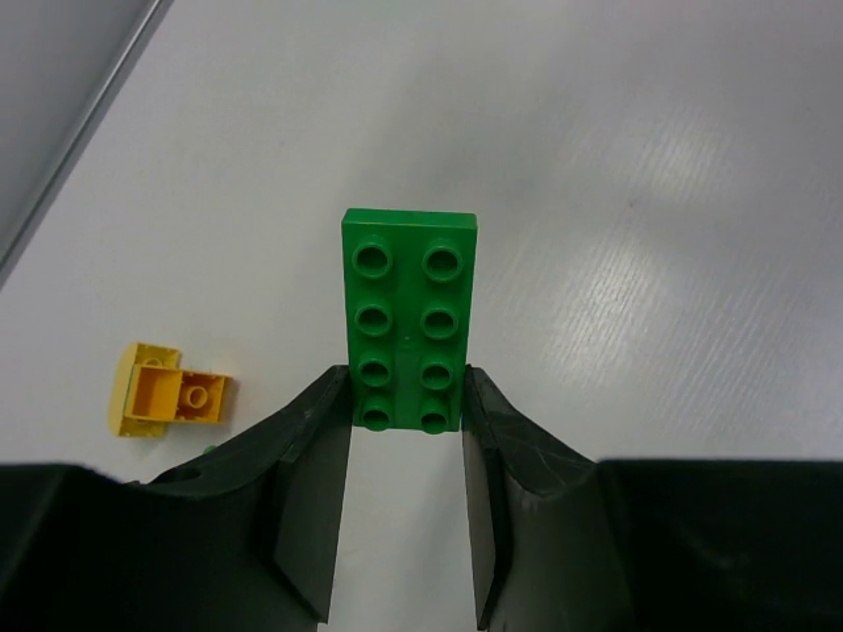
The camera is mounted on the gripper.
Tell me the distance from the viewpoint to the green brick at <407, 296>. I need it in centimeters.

About 12.6 centimeters.

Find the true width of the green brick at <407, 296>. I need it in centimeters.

Something like 3.0 centimeters.

